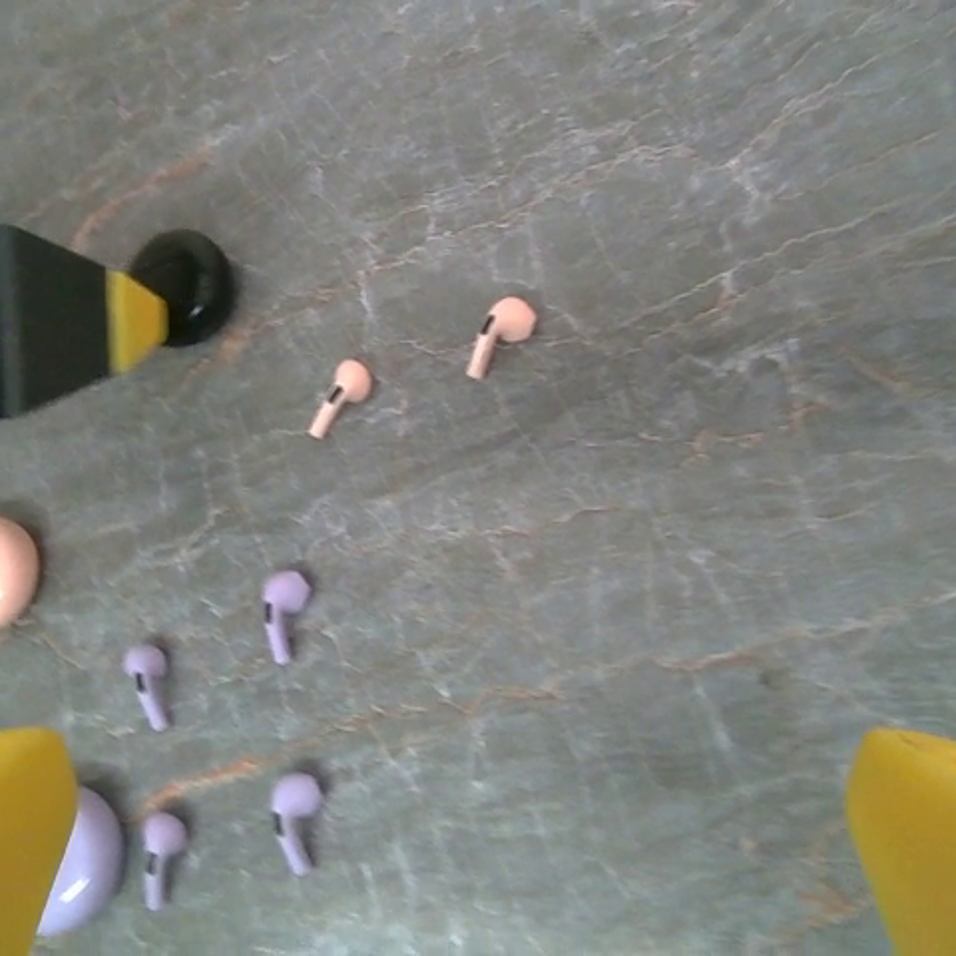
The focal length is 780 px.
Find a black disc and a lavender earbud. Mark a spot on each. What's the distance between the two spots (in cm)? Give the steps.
Black disc: at (184, 267), depth ≈ 31.9 cm
Lavender earbud: at (295, 795), depth ≈ 26.1 cm
Gap in the image plane ≈ 20.1 cm
Depth gap = 31.9 - 26.1 = 5.8 cm
Straight-line distance = √(gap in the image plane² + depth gap²) = √(20.1² + 5.8²) = 20.9 cm
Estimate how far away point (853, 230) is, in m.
0.257
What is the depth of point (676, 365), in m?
0.265
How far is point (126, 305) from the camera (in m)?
0.278
